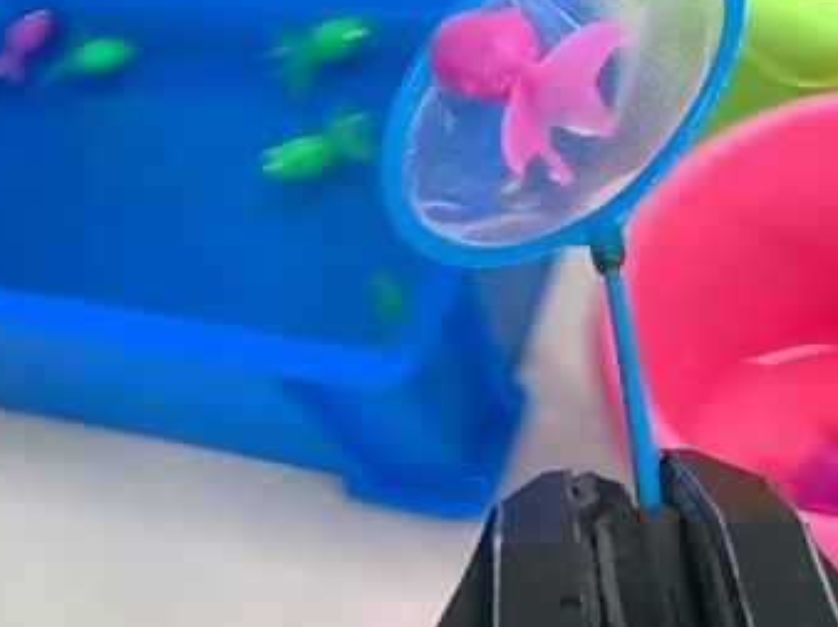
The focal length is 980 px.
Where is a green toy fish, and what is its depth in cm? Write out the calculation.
Pixel: (330, 40)
Endpoints: (279, 69), (349, 18)
Size in pixels = √((349 - 279)² + (69 - 18)²) = 87 px
True size ≈ 3.6 cm
Depth = focal length · true size / size in pixels = 980 · 3.6 / 87 = 40.6 cm
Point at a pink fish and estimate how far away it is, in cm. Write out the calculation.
Pixel: (487, 58)
Endpoints: (509, 166), (532, 24)
Size in pixels = √((532 - 509)² + (166 - 24)²) = 144 px
True size ≈ 2.7 cm
Depth = focal length · true size / size in pixels = 980 · 2.7 / 144 = 18.4 cm
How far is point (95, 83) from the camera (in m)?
0.414
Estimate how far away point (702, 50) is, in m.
0.168
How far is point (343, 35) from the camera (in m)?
0.373
